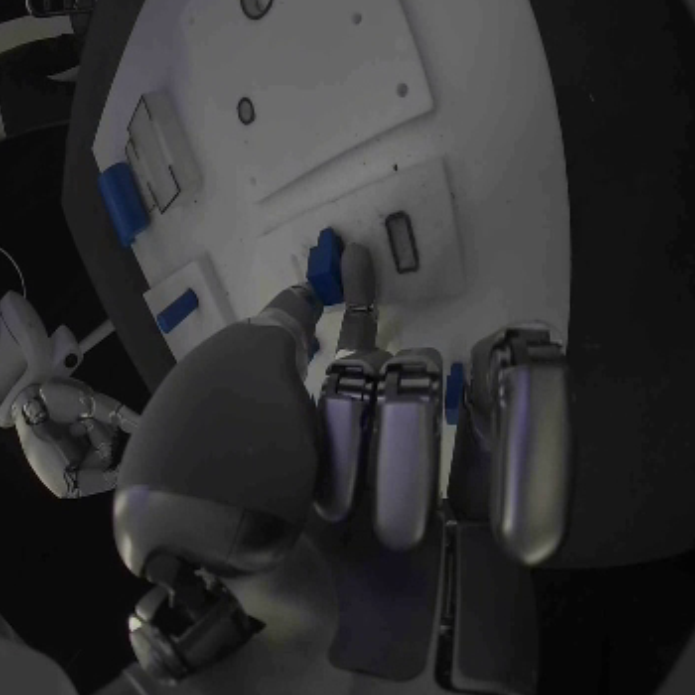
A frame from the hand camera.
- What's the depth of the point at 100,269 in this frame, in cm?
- Approximately 35.2 centimetres.
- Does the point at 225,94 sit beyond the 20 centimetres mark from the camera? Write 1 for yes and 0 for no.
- 0
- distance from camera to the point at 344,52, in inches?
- Approximately 3.4 inches.
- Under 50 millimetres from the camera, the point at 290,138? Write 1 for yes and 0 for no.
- 0
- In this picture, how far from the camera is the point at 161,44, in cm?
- Approximately 11.2 centimetres.
